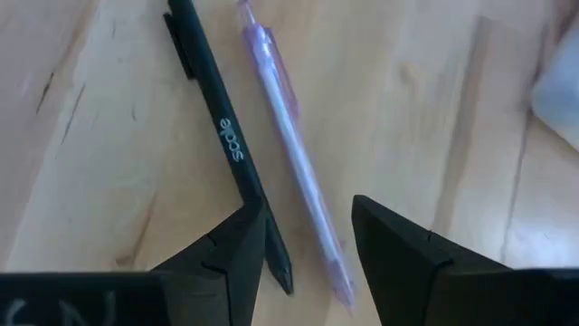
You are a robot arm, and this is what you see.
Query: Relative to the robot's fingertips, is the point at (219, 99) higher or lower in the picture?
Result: higher
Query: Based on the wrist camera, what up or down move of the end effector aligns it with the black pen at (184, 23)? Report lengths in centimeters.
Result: 6.6cm up
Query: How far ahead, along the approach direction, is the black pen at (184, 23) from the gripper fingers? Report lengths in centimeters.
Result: 4.0cm
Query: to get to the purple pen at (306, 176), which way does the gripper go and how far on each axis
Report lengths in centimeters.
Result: 0.3cm left, 0.6cm up and 1.8cm forward
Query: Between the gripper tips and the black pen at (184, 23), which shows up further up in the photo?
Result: the black pen at (184, 23)
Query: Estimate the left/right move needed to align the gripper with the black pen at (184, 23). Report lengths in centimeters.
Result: 5.4cm left
